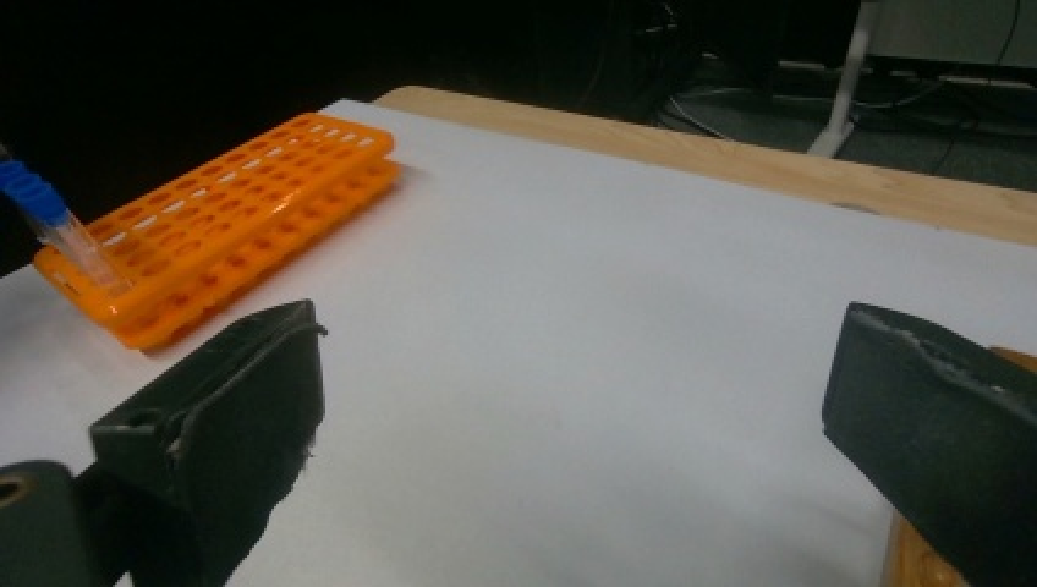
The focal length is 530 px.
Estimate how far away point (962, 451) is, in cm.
6.5
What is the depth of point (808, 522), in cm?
21.6
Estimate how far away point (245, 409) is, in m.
0.066
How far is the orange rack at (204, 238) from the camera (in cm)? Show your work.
Actual span ≈ 23.5 cm
Edge pixels: (81, 309), (391, 143)
Span in the image = √((391 - 81)² + (309 - 143)²) = 352 px
Depth = focal length × actual span / span in the image = 530 × 23.5 / 352 = 35.4 cm
